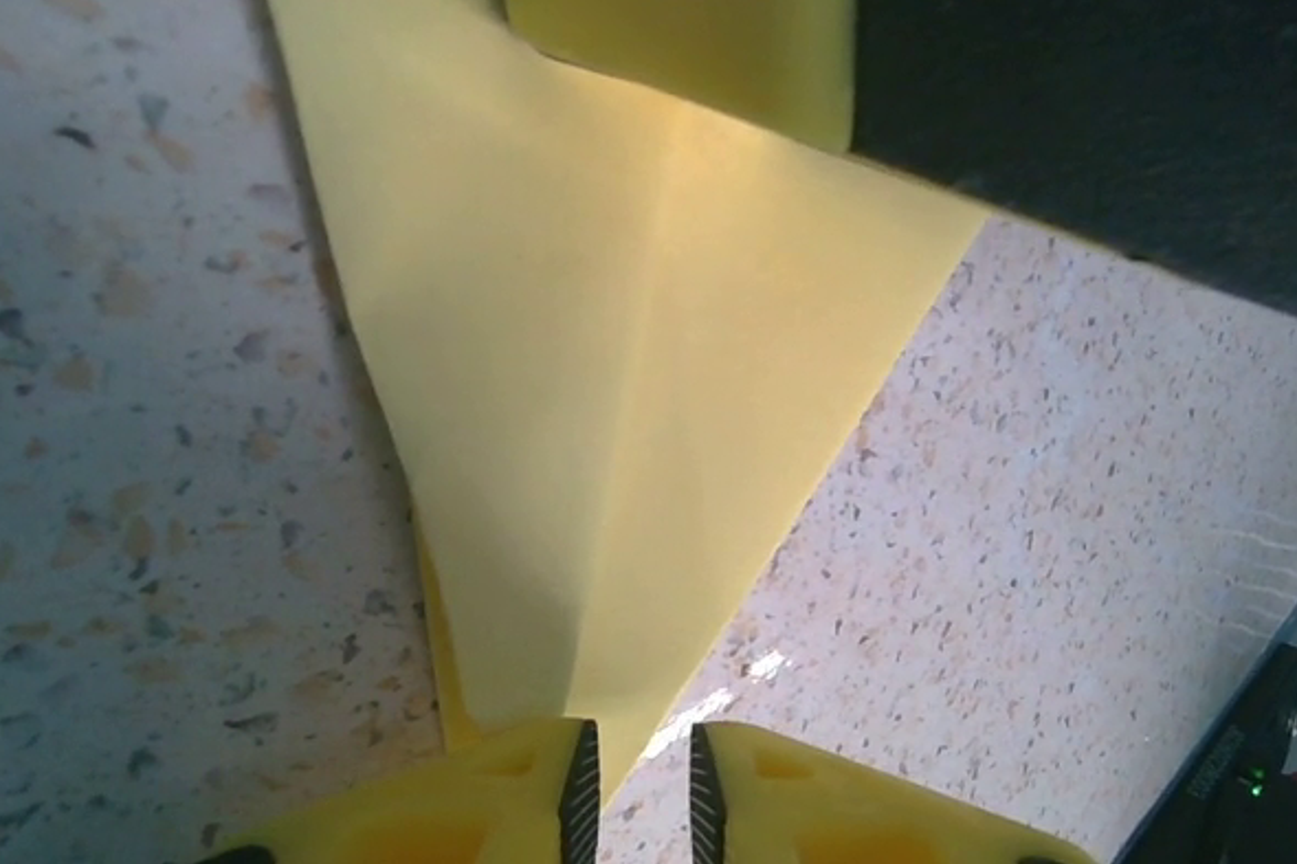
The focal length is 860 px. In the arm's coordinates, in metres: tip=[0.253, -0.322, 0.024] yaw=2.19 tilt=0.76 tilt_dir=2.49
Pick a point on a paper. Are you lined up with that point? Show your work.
Paper: pixel (636, 308)
Where the gripper would land, going straight down: (569, 707)
Error right in the image ≈ 0.010 m
Error up in the image ≈ 0.047 m
Image right, in the arm's axes = (cos(yaw), sin(yaw)) = (cos(2.19), sin(2.19)) = (-0.580, 0.814)
Image up, in the arm's axes = (-sin(yaw), cos(yaw)) = (-0.814, -0.580)
Move = error right × image right + error up × image up = 0.010 × (-0.580, 0.814) + 0.047 × (-0.814, -0.580) = (-0.044, -0.019) m
Target = tip + move = (0.253, -0.322) + (-0.044, -0.019) = (0.209, -0.341) m
Length of the move = √((-0.044)² + (-0.019)²) = 0.048 m
Lined up (within 0.02 m)? 0.048 ≥ 0.02, so no
